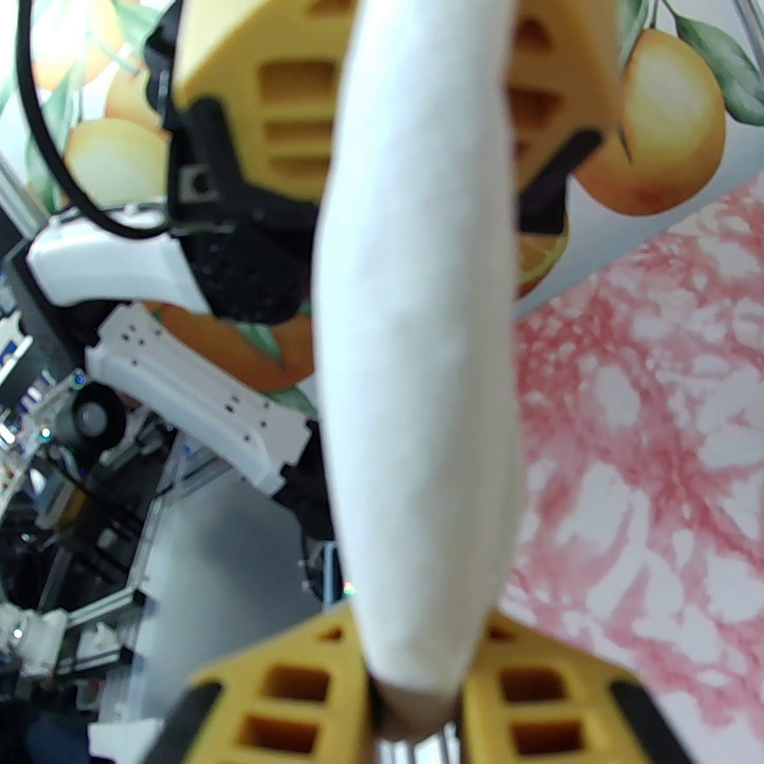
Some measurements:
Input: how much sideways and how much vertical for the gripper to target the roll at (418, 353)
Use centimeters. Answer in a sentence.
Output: Shift it 0.2 centimetres left and 6.4 centimetres up.
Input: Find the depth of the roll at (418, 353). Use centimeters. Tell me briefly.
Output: 5.0 centimetres.
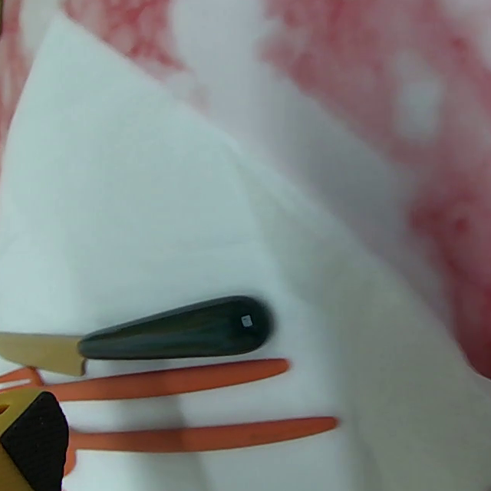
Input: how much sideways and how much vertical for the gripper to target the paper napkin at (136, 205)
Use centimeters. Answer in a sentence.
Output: Shift it 3.6 centimetres left and 0.5 centimetres up.
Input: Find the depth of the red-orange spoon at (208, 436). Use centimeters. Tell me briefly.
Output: 13.6 centimetres.
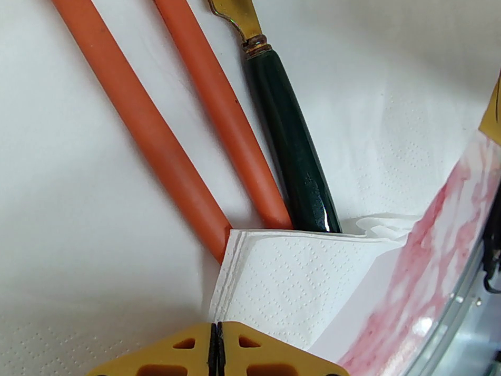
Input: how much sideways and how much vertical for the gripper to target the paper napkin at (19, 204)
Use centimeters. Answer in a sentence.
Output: Shift it 3.7 centimetres left and 4.3 centimetres up.
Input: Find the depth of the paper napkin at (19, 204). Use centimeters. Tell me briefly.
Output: 6.7 centimetres.
